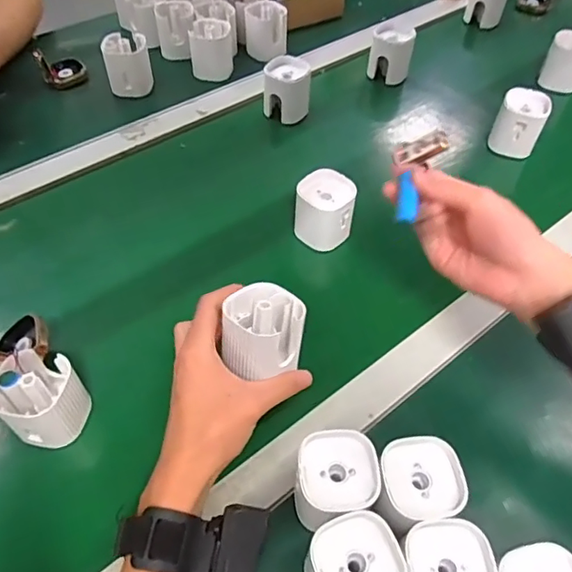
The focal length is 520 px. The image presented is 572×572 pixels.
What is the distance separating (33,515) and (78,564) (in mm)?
54

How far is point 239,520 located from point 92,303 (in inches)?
15.33

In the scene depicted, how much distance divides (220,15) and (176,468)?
67.1 cm

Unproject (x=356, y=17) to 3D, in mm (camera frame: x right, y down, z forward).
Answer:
(124, -469, 915)

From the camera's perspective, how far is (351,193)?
21.46 inches

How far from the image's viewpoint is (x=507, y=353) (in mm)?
484

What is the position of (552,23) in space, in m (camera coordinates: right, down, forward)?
(0.498, -0.491, 0.977)

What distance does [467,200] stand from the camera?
38.6 centimetres

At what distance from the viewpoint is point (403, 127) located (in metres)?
0.752

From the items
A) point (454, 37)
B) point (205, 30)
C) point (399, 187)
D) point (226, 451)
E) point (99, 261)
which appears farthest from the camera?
point (454, 37)

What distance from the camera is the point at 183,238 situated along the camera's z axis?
692 mm

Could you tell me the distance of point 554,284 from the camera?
1.177 ft

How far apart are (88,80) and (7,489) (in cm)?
57.3

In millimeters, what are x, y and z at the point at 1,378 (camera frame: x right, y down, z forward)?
(-216, 70, 397)

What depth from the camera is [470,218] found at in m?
0.384

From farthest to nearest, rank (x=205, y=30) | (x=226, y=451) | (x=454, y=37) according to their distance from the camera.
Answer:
(x=454, y=37) > (x=205, y=30) > (x=226, y=451)

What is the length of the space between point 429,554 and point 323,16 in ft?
2.601

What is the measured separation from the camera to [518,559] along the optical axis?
1.090 feet

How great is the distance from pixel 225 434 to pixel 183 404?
3.6 cm

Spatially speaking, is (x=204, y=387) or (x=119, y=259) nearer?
(x=204, y=387)

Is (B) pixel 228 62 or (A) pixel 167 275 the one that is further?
(B) pixel 228 62

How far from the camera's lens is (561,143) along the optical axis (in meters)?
0.868

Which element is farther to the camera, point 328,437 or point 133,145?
point 133,145
